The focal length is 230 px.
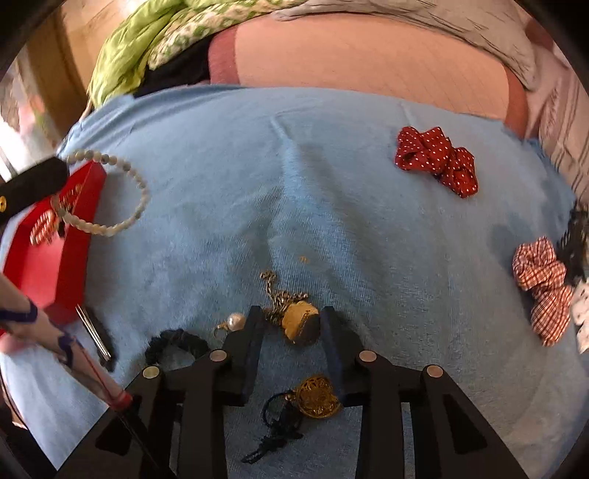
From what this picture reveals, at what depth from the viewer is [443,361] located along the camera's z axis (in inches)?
3.96

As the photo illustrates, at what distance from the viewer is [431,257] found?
13.9 cm

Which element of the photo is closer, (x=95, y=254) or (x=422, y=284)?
(x=422, y=284)

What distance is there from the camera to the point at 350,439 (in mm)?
84

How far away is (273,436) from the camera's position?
0.085 metres

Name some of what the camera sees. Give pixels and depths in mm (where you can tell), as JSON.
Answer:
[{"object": "red tray", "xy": [55, 251]}, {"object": "blue cloth", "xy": [367, 221], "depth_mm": 158}, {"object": "black scrunchie", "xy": [177, 344], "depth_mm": 117}, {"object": "red dotted scrunchie", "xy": [436, 158], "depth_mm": 154}, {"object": "gold filigree pendant", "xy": [318, 395], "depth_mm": 99}]

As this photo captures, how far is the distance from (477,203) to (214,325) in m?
0.250

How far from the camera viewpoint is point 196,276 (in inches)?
5.64

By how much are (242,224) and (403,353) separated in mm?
138

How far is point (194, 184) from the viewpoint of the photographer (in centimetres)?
19.7

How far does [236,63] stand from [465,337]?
0.580 meters

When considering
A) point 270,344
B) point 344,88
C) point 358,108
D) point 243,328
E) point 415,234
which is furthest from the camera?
point 344,88

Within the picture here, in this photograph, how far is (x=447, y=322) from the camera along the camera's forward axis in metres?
0.113

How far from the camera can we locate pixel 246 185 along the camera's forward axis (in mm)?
188

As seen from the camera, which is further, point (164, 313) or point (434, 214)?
point (434, 214)

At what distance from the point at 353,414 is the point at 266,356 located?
57 mm

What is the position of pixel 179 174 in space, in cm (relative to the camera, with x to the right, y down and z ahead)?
(-11.9, -8.5, 20.9)

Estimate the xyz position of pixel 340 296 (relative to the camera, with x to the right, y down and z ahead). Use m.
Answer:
(0.029, 0.025, 0.130)
